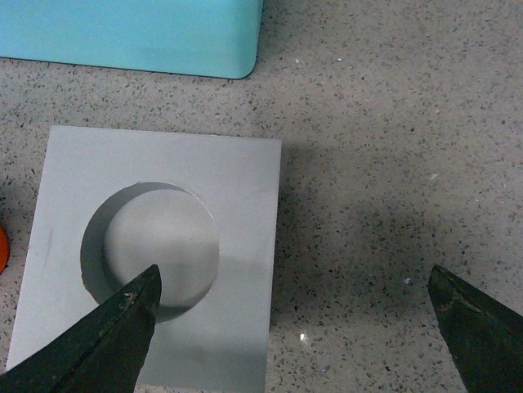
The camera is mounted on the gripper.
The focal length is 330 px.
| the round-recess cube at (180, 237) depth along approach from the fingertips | 24 mm |
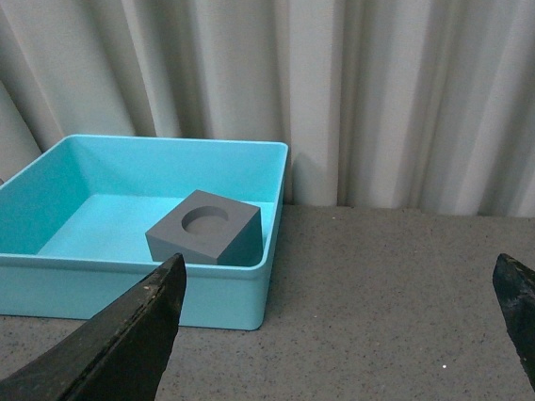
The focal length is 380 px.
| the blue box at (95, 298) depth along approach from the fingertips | 181 mm |
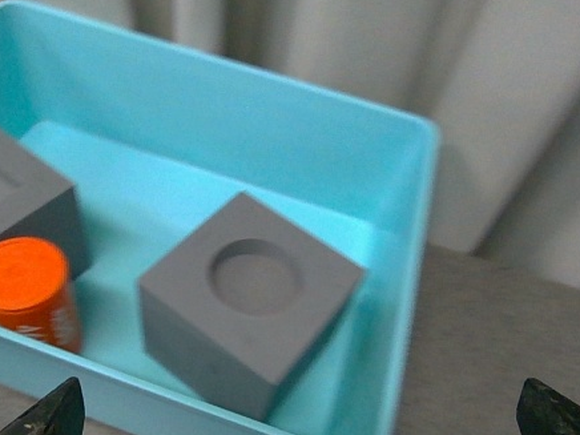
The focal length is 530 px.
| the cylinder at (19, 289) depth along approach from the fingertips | 143 mm |
